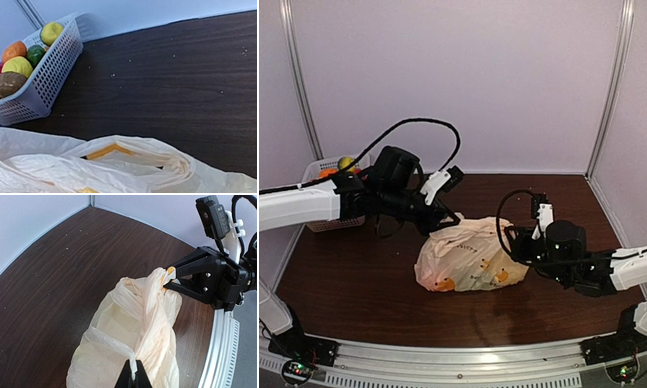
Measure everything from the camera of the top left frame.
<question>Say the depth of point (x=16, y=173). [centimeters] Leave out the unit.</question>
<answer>12</answer>
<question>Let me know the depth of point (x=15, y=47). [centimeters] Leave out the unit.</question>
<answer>59</answer>
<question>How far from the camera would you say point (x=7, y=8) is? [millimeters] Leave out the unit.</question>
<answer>755</answer>
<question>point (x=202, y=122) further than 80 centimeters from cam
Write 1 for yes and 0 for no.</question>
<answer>0</answer>
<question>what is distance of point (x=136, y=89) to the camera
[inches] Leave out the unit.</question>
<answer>18</answer>
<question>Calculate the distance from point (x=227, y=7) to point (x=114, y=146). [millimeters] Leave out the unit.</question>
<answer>504</answer>
